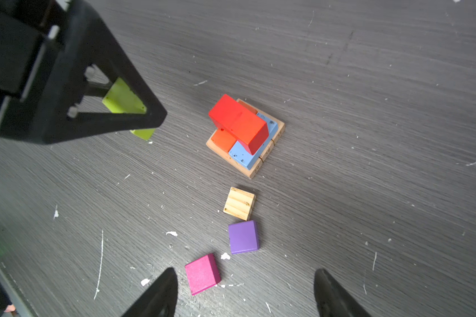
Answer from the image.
Q: If the column index for the purple cube near (x=243, y=232) were accidentally copied from the lime-green block near (x=121, y=101), would it be too small or too large, with columns numbered left to right?
A: too small
Q: If this photo were flipped left-to-right, on which side would the lime-green block near (x=121, y=101) appear, left or right?
A: right
Q: If you crop this photo from the bottom edge upward, is the magenta cube near (x=202, y=270) the last of the two to be cut away, compared with the lime-green block near (x=121, y=101)?
A: no
Q: If a loop walks image rows from top to bottom, which of the lime-green block near (x=121, y=101) or the tan cube near (x=239, y=204) does it hit last?
A: the tan cube
